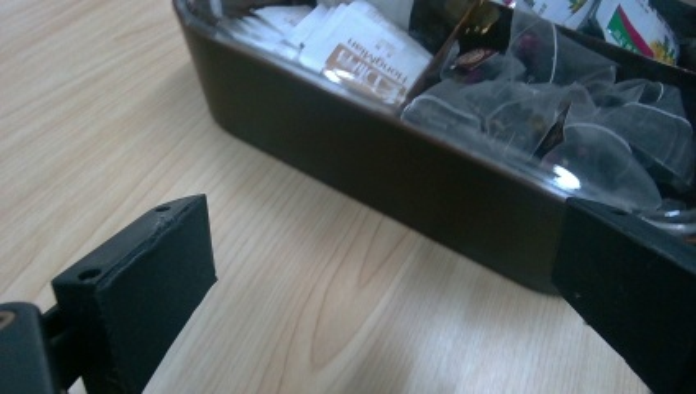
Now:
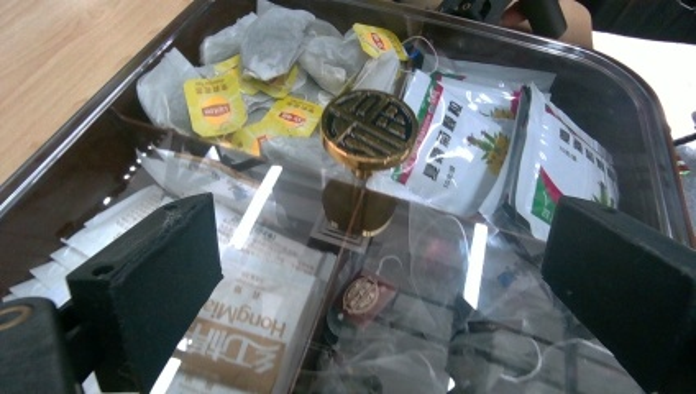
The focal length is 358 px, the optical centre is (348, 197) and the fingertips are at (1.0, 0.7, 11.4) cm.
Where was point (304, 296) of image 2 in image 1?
[420, 67]
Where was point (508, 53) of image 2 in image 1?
out of view
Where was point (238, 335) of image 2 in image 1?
[376, 71]
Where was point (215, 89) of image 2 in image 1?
out of view
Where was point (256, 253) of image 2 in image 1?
[391, 33]
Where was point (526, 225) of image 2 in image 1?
[601, 34]
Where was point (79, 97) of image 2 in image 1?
out of view
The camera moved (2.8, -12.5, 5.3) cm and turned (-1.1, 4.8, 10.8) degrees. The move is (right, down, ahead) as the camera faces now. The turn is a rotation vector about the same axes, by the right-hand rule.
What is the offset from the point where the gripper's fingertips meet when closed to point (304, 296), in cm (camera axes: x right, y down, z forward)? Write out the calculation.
Same point in image 1: (420, 67)
Lens distortion: small
Corrected for the turn = (420, 67) rotated by (1.1, -4.8, -10.8) degrees = (364, 52)
Shift in y = 52 - 296 = -244 px
Pixels from centre = 52 - 197 = -145 px
Depth = (focal length * move down - pixels from centre * move ahead) / shift = (358 * (-12.5) - (-145) * 5.3) / (-244) = (-4475 - (-768.5)) / (-244) = -3706.5 / (-244) = 15.2 cm
Right of the camera = (x - centre x) * depth / focal length = (304 - 348) * 15.2 / 358 = -1.9 cm
Down from the camera = (y - centre y) * depth / focal length = (296 - 197) * 15.2 / 358 = 4.2 cm
Offset = (right, down, depth) - fingertips = (-1.9, 4.2, 15.2) - (1.0, 0.7, 11.4) = (-2.9, 3.5, 3.8) cm
Between the fingers? no
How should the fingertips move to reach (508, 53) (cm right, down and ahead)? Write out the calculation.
Same point in image 1: out of view, so can't triangulate
Depth by eye ~ 21.1 cm
Right of the camera = (x - centre x) * depth / focal length = (508 - 348) * 21.1 / 358 = 9.4 cm
Down from the camera = (y - centre y) * depth / focal length = (53 - 197) * 21.1 / 358 = -8.5 cm
Offset = (right, down, depth) - fingertips = (9.4, -8.5, 21.1) - (1.0, 0.7, 11.4) = (8.4, -9.2, 9.7) cm
Between the fingers? no
